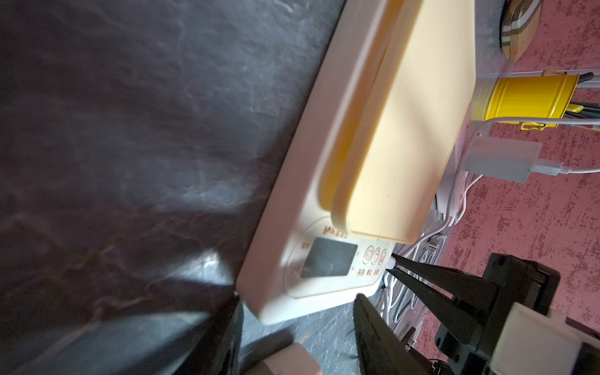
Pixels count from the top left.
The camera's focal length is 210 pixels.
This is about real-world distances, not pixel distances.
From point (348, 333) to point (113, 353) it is 8.3 inches.
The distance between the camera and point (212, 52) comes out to 2.4 inches.
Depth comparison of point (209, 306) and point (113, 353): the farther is point (209, 306).
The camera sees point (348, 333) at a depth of 8.6 inches.
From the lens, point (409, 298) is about 15.9 inches away.
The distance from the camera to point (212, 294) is 3.3 inches.
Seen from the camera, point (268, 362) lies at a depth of 4.7 inches.
